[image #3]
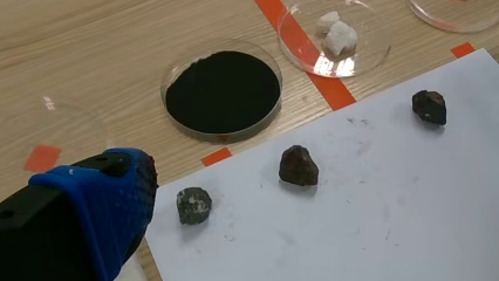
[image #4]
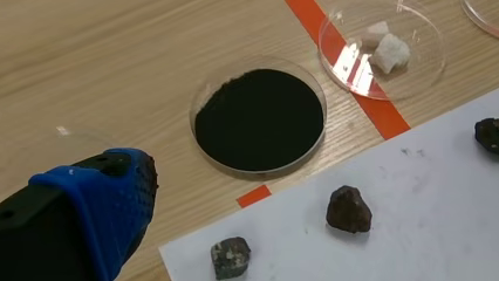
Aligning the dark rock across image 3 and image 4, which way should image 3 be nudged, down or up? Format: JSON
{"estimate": "down"}
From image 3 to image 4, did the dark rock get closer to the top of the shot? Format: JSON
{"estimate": "no"}
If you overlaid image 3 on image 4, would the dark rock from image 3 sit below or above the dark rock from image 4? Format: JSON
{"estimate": "above"}
